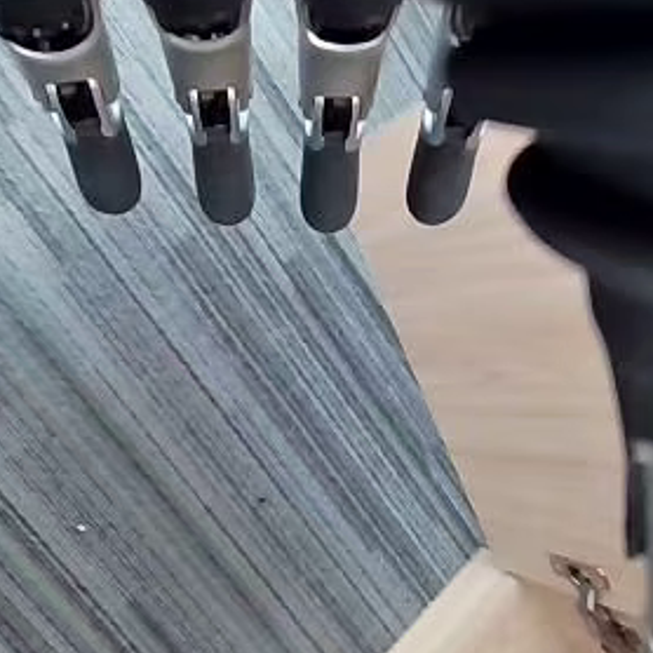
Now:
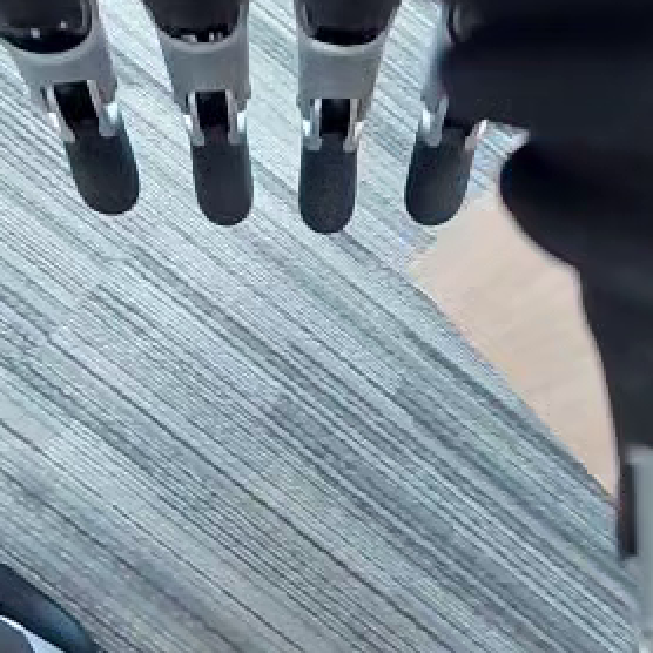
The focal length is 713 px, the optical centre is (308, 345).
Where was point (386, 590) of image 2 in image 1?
[224, 406]
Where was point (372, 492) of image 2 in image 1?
[239, 332]
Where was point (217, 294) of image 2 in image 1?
[158, 133]
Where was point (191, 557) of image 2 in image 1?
[76, 336]
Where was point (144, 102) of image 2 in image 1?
out of view
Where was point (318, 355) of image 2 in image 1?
hidden
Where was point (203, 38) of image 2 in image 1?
on the gripper
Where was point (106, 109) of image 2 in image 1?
on the gripper
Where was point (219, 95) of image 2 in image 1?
on the gripper
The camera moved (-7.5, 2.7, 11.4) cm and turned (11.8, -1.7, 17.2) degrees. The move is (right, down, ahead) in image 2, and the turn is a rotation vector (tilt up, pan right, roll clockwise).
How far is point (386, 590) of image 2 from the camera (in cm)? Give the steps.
In image 1: (224, 406)
Lens distortion: small
Corrected for the turn = (224, 406) rotated by (-11.8, 1.7, -17.2) degrees = (287, 576)
Parallax in x = 287 − 386 = -99 px
Pixels from centre = 287 − 308 = -21 px
Depth = (focal length × move right − pixels from centre × move ahead) ÷ parallax = (713 × (-7.5) − (-21) × 11.4) ÷ (-99) = (-5347.5 − (-239.4)) ÷ (-99) = -5108.1 ÷ (-99) = 51.6 cm
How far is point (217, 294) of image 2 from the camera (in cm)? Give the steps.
In image 1: (158, 133)
Lens distortion: small
Corrected for the turn = (158, 133) rotated by (-11.8, 1.7, -17.2) degrees = (152, 332)
Parallax in x = 152 − 217 = -65 px
Pixels from centre = 152 − 308 = -156 px
Depth = (focal length × move right − pixels from centre × move ahead) ÷ parallax = (713 × (-7.5) − (-156) × 11.4) ÷ (-65) = (-5347.5 − (-1778.4)) ÷ (-65) = -3569.1 ÷ (-65) = 54.9 cm
